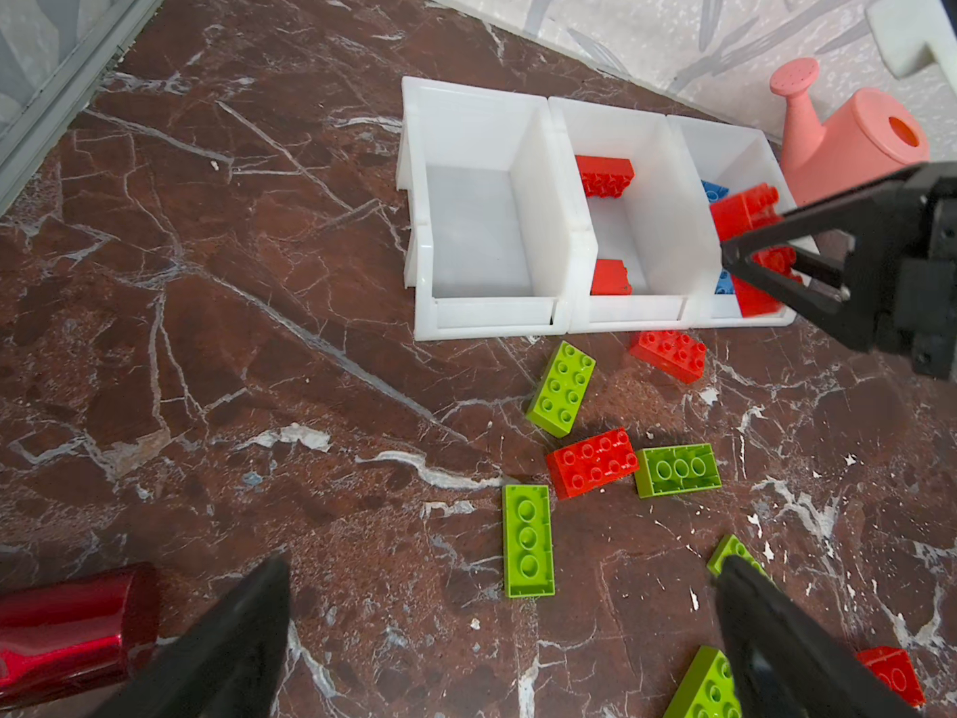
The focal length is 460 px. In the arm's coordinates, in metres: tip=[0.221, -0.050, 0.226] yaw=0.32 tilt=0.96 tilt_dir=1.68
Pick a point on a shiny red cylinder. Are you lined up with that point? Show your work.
Shiny red cylinder: at (60, 659)
Where the gripper would land, going straight down: (393, 577)
Error right in the image ≈ -0.144 m
Error up in the image ≈ -0.028 m
Image right, in the arm's axes = (cos(yaw), sin(yaw)) = (cos(0.32), sin(0.32)) = (0.949, 0.315)
Image up, in the arm's axes = (-sin(yaw), cos(yaw)) = (-0.315, 0.949)
Move = error right * image right + error up * image up = -0.144 * (0.949, 0.315) + (-0.028) * (-0.315, 0.949) = (-0.128, -0.072) m
Target = tip + move = (0.221, -0.050) + (-0.128, -0.072) = (0.093, -0.122) m
Distance to move = sqrt((-0.128)^2 + (-0.072)^2) = 0.147 m
Lined up (within 0.02 m)? 0.147 >= 0.02, so no
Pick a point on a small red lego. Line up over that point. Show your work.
Small red lego: at (891, 656)
Where the gripper would land, going straight down: (393, 577)
Error right in the image ≈ 0.369 m
Error up in the image ≈ -0.053 m
Image right, in the arm's axes = (cos(yaw), sin(yaw)) = (cos(0.32), sin(0.32)) = (0.949, 0.315)
Image up, in the arm's axes = (-sin(yaw), cos(yaw)) = (-0.315, 0.949)
Move = error right * image right + error up * image up = 0.369 * (0.949, 0.315) + (-0.053) * (-0.315, 0.949) = (0.367, 0.066) m
Target = tip + move = (0.221, -0.050) + (0.367, 0.066) = (0.588, 0.016) m
Distance to move = sqrt(0.367^2 + 0.066^2) = 0.373 m
Lined up to begin with (within 0.02 m)? 0.373 >= 0.02, so no
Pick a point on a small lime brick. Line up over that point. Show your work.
Small lime brick: at (561, 393)
Where the gripper would land, going straight down: (393, 577)
Error right in the image ≈ 0.111 m
Error up in the image ≈ 0.116 m
Image right, in the arm's axes = (cos(yaw), sin(yaw)) = (cos(0.32), sin(0.32)) = (0.949, 0.315)
Image up, in the arm's axes = (-sin(yaw), cos(yaw)) = (-0.315, 0.949)
Move = error right * image right + error up * image up = 0.111 * (0.949, 0.315) + 0.116 * (-0.315, 0.949) = (0.069, 0.145) m
Target = tip + move = (0.221, -0.050) + (0.069, 0.145) = (0.290, 0.095) m
Distance to move = sqrt(0.069^2 + 0.145^2) = 0.161 m
Lined up to begin with (within 0.02 m)? 0.161 >= 0.02, so no
